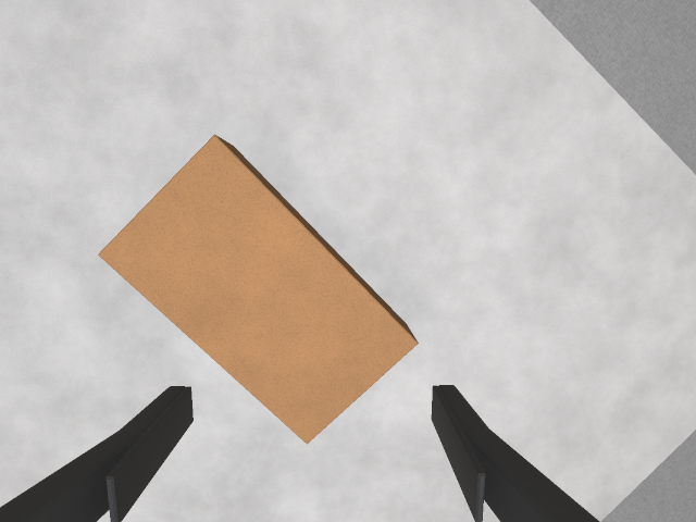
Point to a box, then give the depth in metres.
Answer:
(259, 289), 0.254 metres

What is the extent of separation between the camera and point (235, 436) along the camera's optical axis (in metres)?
0.321

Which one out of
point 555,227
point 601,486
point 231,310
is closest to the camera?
point 231,310

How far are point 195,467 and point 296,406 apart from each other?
0.141m

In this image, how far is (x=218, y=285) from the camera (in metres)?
0.252

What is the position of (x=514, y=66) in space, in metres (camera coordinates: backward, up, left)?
(-0.282, 0.157, -0.135)

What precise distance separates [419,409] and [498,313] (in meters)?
0.115

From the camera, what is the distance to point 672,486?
116.8 centimetres

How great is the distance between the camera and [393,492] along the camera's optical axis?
0.336 m

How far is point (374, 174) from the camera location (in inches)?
11.44

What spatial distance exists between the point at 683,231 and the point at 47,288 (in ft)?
1.814

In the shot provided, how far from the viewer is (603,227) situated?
30.5cm

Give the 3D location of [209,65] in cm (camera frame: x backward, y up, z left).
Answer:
(-27.3, 15.3, 10.9)

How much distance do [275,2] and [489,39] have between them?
171 millimetres

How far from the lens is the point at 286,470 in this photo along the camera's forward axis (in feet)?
1.078

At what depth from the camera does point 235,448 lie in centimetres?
32.3

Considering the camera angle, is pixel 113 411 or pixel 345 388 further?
pixel 113 411

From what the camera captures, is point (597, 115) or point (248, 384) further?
point (597, 115)
